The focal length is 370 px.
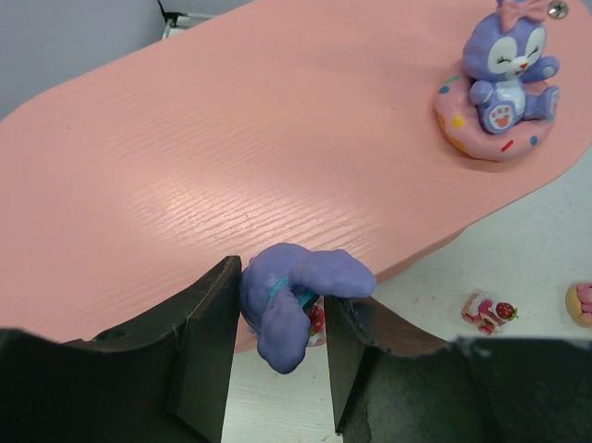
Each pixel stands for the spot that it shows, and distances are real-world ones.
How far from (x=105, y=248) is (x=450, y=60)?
0.219 meters

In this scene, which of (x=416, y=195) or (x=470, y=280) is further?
(x=470, y=280)

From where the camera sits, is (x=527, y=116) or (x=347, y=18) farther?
(x=347, y=18)

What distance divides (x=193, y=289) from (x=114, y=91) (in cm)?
15.7

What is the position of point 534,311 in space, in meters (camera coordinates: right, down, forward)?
(0.341, 0.129, 0.516)

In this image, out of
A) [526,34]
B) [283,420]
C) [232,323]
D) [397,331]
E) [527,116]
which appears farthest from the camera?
[283,420]

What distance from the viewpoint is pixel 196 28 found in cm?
21.7

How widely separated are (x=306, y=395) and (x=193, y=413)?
0.461m

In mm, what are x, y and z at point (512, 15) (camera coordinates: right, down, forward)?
(93, -89, 157)

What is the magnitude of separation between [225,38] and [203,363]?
193 mm

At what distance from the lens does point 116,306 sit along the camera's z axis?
7.12 inches

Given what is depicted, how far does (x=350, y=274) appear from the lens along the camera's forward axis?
104mm

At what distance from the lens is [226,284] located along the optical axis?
114mm

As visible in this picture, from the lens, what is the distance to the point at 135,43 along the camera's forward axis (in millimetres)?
624

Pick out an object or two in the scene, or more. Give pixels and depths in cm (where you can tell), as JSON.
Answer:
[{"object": "pink ring", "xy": [480, 144]}, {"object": "purple long-eared bunny", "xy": [291, 300], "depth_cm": 11.3}]

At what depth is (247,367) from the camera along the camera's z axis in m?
0.506

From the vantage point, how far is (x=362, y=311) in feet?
0.297

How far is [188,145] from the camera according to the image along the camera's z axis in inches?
7.89
